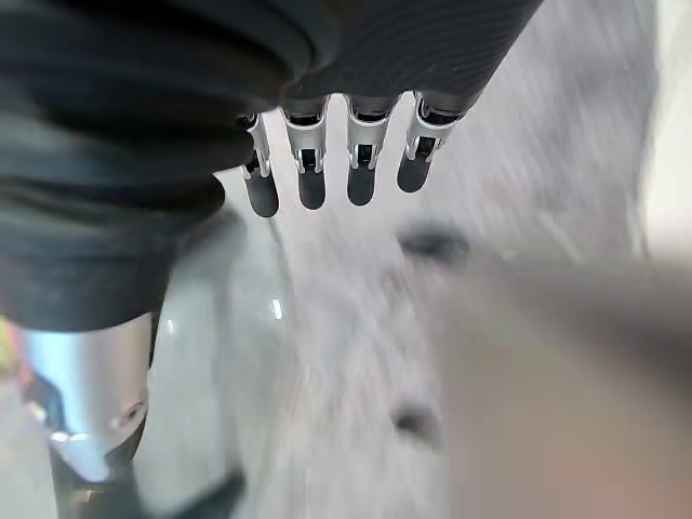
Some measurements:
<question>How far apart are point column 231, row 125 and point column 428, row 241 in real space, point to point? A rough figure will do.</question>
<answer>23 inches or so.</answer>
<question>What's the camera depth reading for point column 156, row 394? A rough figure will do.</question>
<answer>The depth is 14 inches.</answer>
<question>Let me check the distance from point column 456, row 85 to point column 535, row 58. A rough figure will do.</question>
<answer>roughly 27 inches</answer>
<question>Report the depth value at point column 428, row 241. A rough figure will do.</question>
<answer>Point column 428, row 241 sits about 24 inches away.</answer>
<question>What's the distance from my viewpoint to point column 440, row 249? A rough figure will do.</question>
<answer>I'd say 24 inches.</answer>
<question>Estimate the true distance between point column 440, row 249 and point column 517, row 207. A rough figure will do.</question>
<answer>I get 6 inches.</answer>
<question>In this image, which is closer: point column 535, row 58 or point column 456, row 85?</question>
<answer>Closer: point column 456, row 85</answer>
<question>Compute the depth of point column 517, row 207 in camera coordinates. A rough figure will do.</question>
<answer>I'd say 23 inches.</answer>
